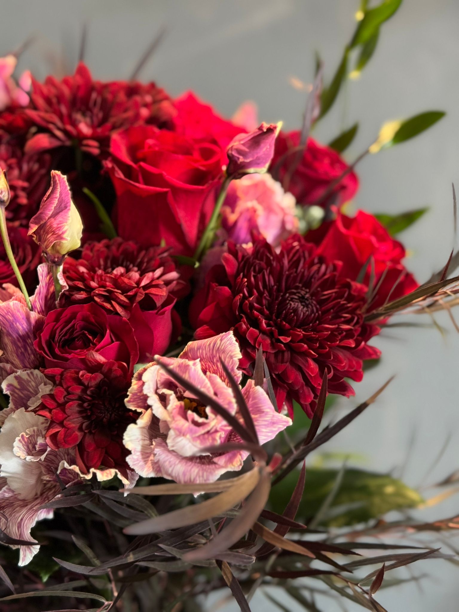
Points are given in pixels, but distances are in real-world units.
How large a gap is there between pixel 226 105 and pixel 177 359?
2.04 ft

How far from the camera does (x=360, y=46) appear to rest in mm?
464

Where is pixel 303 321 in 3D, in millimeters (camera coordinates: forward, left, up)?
(278, -41, -9)

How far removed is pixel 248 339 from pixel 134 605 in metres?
0.27

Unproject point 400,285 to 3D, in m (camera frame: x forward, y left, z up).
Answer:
(0.33, -0.11, 0.01)

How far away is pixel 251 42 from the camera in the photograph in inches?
28.9

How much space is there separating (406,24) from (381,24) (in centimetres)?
31

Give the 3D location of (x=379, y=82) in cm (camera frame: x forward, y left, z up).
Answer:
(66, -20, 30)

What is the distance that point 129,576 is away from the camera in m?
0.30

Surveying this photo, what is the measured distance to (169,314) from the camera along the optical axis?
0.91 ft

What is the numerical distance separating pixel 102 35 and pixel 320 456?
0.69 metres

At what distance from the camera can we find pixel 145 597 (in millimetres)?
377

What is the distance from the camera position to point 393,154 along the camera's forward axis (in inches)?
25.7

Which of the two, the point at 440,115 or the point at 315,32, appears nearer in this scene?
the point at 440,115

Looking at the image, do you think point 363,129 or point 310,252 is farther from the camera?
point 363,129

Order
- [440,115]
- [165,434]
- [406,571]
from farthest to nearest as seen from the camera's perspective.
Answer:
[406,571]
[440,115]
[165,434]

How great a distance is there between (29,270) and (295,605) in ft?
1.59

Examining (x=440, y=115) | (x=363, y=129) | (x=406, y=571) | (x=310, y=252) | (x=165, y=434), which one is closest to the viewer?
(x=165, y=434)

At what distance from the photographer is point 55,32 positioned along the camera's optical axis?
2.52 ft

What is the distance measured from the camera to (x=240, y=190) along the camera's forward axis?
1.16 feet

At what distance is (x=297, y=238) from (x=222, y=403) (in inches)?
5.6

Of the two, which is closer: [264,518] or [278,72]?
[264,518]

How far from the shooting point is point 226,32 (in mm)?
738
